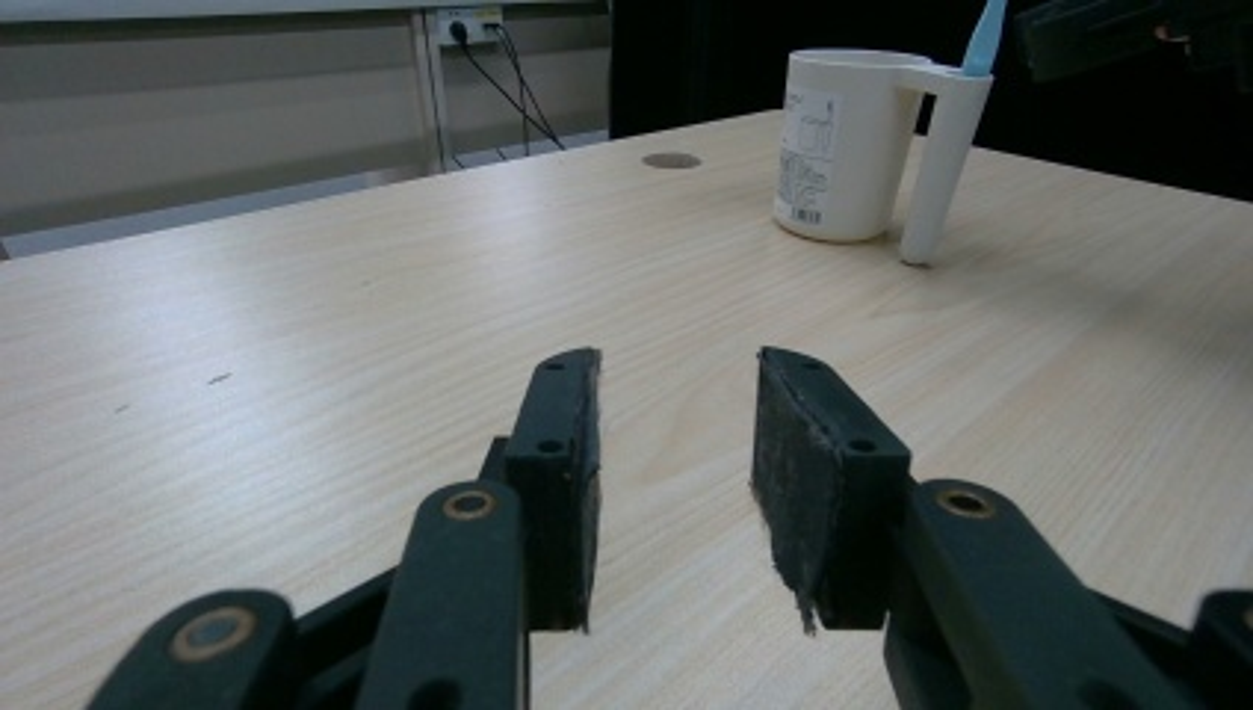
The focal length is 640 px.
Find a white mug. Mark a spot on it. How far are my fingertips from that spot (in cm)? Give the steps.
Where the fingertips would meet: at (681, 397), depth ≈ 11.4 cm
White mug: at (855, 87), depth ≈ 32.8 cm
Forward = object depth - fingertip depth = 32.8 - 11.4 = 21.4 cm
Right of the fingertips ≈ 10.8 cm
Down from the fingertips ≈ -14.5 cm
Straight-line distance = sqrt(forward^2 + right^2 + down^2) = sqrt(21.4^2 + 10.8^2 + (-14.5)^2) = 28.0 cm
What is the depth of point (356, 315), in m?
0.30
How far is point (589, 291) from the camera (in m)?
0.32
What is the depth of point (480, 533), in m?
0.07
